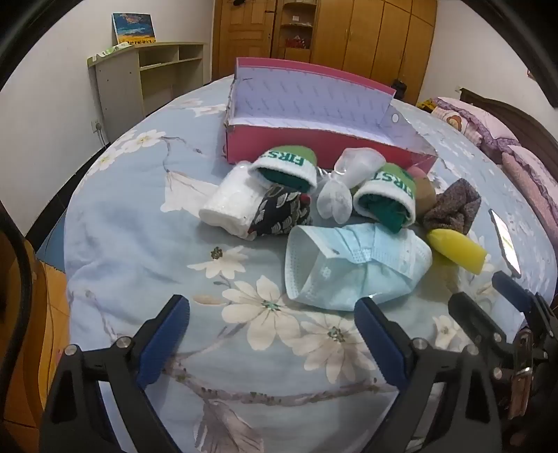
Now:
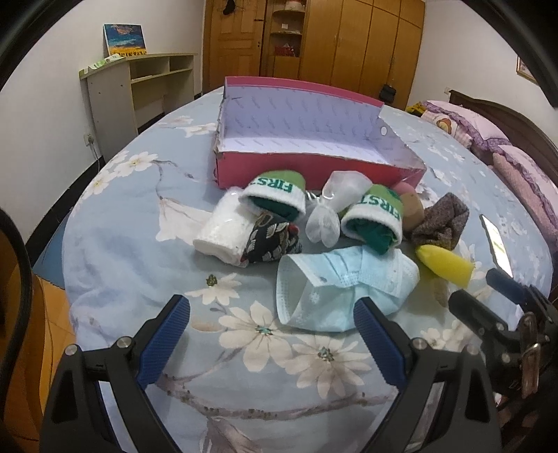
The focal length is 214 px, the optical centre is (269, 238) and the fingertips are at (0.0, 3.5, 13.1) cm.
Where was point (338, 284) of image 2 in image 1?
[351, 259]
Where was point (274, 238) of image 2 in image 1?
[285, 207]
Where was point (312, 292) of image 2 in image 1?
[323, 266]
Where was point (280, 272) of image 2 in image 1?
[289, 245]
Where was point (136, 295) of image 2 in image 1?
[137, 267]
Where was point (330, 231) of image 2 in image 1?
[342, 205]
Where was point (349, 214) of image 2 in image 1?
[362, 190]
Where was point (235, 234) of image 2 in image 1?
[243, 205]
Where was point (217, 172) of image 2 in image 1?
[226, 147]
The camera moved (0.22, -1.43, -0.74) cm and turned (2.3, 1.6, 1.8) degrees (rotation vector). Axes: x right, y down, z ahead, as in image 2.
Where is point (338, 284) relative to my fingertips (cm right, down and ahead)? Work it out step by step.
In image 1: (351, 259)
Lens distortion: too large to triangulate
Depth ≈ 13.9 cm
Right of the camera ≈ 4.7 cm
Down from the camera ≈ 3.2 cm
Offset = (right, down, depth) - fingertips = (4.7, 3.2, 13.9) - (0.0, 3.5, 13.1) = (4.7, -0.3, 0.8) cm
Between the fingers? maybe
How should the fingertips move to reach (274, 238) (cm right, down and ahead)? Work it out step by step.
In image 1: (285, 207)
Lens distortion: small
Corrected for the turn = (285, 207) rotated by (-2.3, -1.6, -1.8) degrees = (278, 215)
Disparity in y = 215 - 238 = -23 px
Pixels from centre = 215 - 238 = -23 px
Depth = (focal length · move down - pixels from centre · move ahead) / disparity = (214 · (-1.43) - (-23) · (-0.74)) / (-23) = (-306.02 - 17.02) / (-23) = -323.04 / (-23) = 14.0 cm
Right of the camera = (x - centre x) · depth / focal length = (274 - 269) · 14.0 / 214 = 0.3 cm
Down from the camera = (y - centre y) · depth / focal length = (238 - 238) · 14.0 / 214 = 0.0 cm
Offset = (right, down, depth) - fingertips = (0.3, 0.0, 14.0) - (0.0, 3.5, 13.1) = (0.3, -3.5, 0.9) cm
Between the fingers? no
